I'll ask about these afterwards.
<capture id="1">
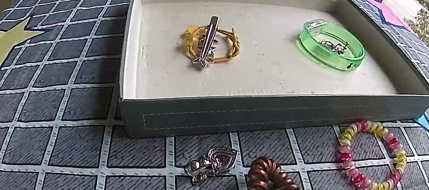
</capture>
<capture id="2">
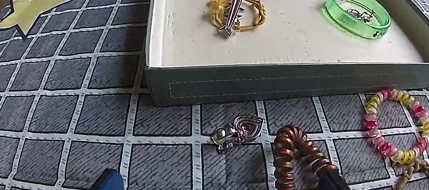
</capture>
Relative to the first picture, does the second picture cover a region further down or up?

Down.

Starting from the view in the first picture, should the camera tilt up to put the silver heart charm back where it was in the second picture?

No.

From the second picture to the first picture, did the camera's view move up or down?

Up.

